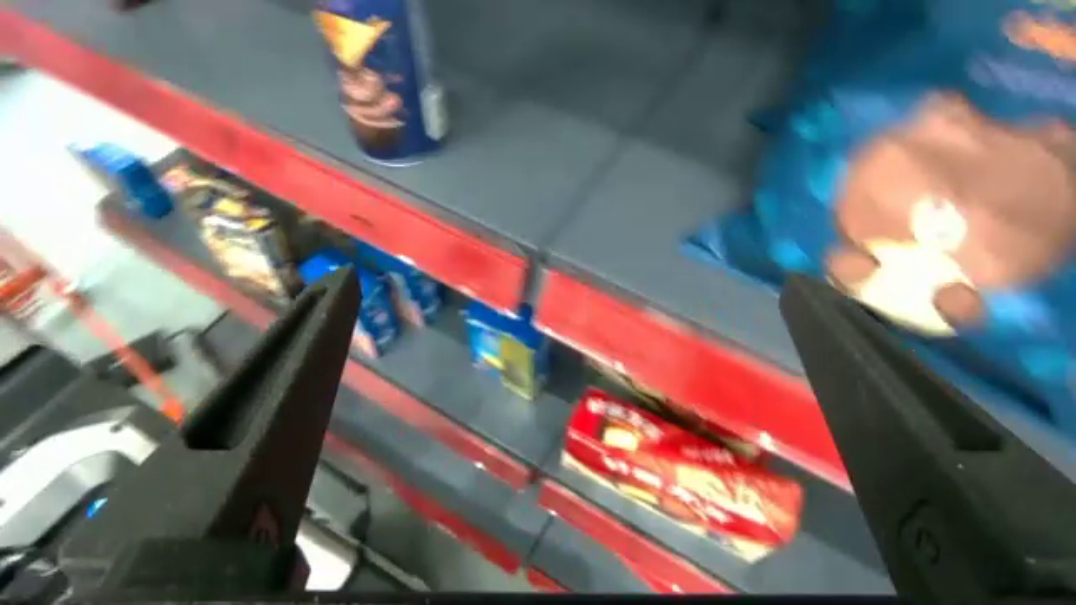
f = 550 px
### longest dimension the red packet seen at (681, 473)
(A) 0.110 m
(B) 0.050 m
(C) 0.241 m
C

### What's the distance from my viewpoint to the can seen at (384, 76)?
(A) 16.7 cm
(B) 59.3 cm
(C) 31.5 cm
C

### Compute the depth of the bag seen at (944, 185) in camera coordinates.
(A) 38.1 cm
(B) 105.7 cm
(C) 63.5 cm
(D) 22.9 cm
D

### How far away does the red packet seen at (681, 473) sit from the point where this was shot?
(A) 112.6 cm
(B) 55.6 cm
B

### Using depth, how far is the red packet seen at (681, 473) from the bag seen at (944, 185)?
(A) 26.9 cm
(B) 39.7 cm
B

